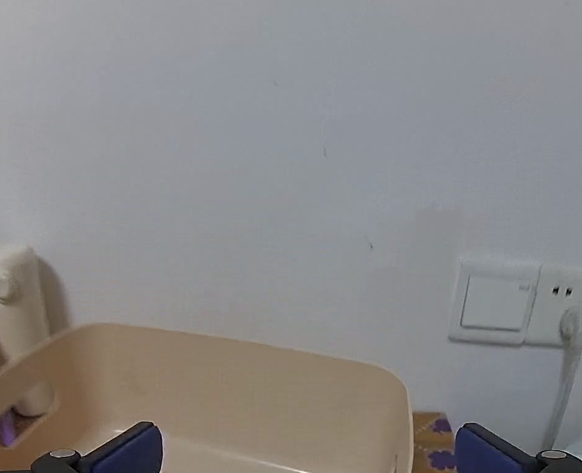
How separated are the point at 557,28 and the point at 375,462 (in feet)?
1.450

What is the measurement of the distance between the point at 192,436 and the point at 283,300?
158mm

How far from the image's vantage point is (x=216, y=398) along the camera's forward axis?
378mm

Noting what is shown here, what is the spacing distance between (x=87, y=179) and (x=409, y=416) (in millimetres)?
366

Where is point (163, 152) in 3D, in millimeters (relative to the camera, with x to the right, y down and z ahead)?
(-120, -82, 422)

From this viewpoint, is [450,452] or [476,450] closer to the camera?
[476,450]

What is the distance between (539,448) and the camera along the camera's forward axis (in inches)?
18.53

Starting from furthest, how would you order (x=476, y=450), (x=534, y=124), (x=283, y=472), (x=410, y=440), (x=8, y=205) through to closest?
1. (x=8, y=205)
2. (x=534, y=124)
3. (x=283, y=472)
4. (x=410, y=440)
5. (x=476, y=450)

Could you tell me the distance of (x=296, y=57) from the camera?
0.396 metres

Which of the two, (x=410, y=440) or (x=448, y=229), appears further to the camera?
(x=448, y=229)

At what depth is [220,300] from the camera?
452 millimetres

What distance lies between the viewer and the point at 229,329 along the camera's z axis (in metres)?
0.458

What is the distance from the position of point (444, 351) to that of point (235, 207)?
0.847 ft

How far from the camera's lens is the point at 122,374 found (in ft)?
1.294

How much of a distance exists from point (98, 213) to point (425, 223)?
1.051ft

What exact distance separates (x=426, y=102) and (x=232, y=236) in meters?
0.221

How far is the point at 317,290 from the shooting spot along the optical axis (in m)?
0.445

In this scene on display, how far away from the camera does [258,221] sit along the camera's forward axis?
43.2cm

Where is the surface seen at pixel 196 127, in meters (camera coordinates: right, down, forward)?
(-0.087, -0.102, 0.415)

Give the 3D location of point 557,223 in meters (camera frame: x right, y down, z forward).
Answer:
(0.268, -0.023, 0.414)

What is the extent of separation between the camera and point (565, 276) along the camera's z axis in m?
0.422

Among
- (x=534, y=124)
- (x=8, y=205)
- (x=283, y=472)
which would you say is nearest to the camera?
(x=283, y=472)

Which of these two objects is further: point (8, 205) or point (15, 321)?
point (8, 205)
